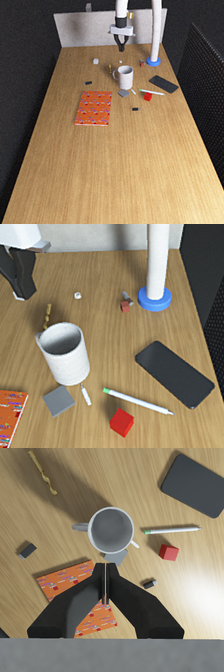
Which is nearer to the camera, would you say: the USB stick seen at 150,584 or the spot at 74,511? The spot at 74,511
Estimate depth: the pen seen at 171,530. 13.6 in
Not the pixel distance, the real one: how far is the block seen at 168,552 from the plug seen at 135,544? 3.2 in
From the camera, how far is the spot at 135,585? 3.6 in
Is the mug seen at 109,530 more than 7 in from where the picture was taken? Yes
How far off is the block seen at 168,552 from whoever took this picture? 13.4 in
